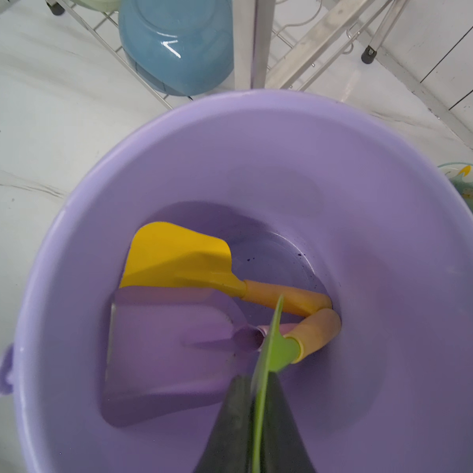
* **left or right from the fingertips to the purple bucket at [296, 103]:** right
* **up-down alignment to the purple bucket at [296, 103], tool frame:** 8.5 cm up
